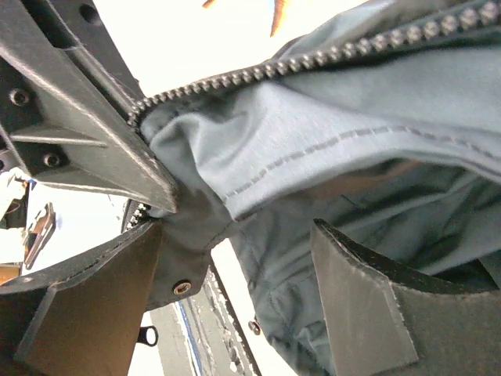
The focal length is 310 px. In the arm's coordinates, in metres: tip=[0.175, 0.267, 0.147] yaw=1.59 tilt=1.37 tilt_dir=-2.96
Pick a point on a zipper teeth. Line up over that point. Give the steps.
Zipper teeth: pixel (313, 59)
Spot straight below the gripper: (235, 226)
Error right in the image: about 0.073 m
Error up in the image: about 0.015 m
Image right, in the arm's axes = (cos(yaw), sin(yaw)) = (cos(1.59), sin(1.59)) = (-0.019, 1.000)
Image up, in the arm's axes = (-sin(yaw), cos(yaw)) = (-1.000, -0.019)
Move = error right * image right + error up * image up = 0.073 * (-0.019, 1.000) + 0.015 * (-1.000, -0.019) = (-0.016, 0.073) m
Goal = tip + move = (0.175, 0.267) + (-0.016, 0.073) = (0.159, 0.340) m
Length of the move = sqrt((-0.016)^2 + 0.073^2) = 0.075 m
Lined up before the move (within 0.02 m)? 0.075 >= 0.02, so no
